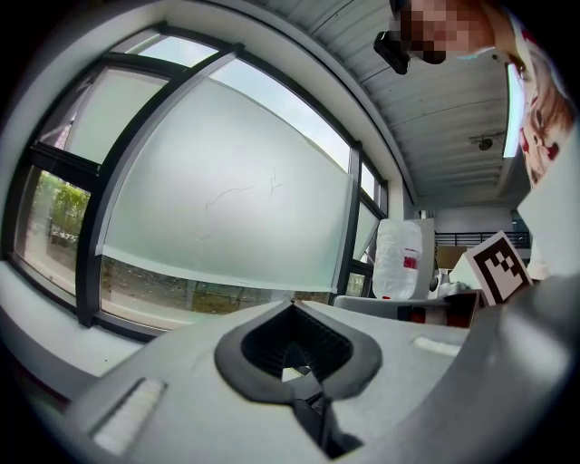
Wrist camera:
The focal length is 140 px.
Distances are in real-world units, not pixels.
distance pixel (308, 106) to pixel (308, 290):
1708 millimeters
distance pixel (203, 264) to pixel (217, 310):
287 millimeters
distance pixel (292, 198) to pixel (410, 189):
2489 millimeters
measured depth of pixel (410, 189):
2000 millimeters
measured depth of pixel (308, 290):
990 millimeters
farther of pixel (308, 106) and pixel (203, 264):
pixel (308, 106)
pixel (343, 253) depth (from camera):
1180 millimeters
